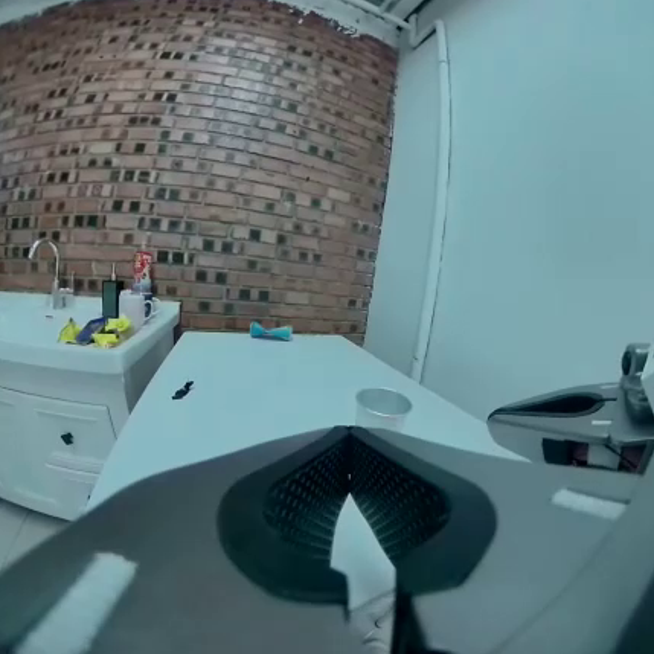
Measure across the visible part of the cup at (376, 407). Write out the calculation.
Real span ≈ 6.8 cm
Edges: (357, 406), (407, 411)
Span in the image = √((407 − 357)² + (411 − 406)²) = 50 px
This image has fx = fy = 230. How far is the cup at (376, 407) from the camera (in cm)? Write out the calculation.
Depth = focal length × real span ÷ span in the image = 230 × 6.8 ÷ 50 = 31.3 cm
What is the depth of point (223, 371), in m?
0.470
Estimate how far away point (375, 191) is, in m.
1.027
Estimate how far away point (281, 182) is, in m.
0.846
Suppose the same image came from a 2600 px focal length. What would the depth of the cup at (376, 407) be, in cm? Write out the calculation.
Depth = focal length × real span ÷ span in the image = 2600 × 6.8 ÷ 50 = 353.6 cm
